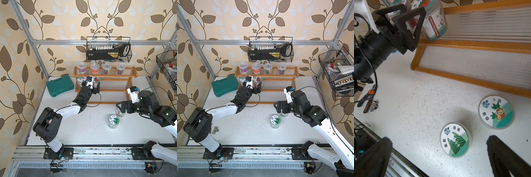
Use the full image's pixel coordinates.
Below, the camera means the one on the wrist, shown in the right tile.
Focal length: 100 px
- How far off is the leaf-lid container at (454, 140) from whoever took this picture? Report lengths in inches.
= 10.4
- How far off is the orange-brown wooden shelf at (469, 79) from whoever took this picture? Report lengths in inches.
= 15.3
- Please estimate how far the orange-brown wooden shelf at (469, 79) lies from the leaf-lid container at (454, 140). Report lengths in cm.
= 21.6
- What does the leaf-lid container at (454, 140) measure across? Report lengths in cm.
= 7.9
